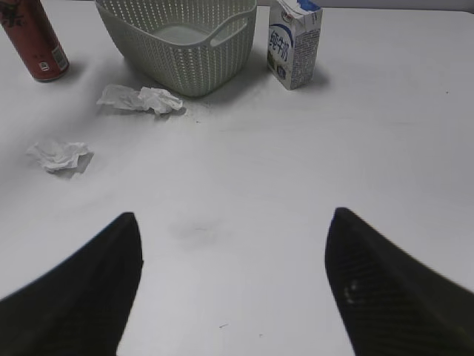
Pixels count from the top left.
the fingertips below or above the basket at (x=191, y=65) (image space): Below.
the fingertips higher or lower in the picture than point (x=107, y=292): Higher.
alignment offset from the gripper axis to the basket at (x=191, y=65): 0.05 meters left; 0.00 meters up.
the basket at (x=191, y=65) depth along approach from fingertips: 0.34 meters.
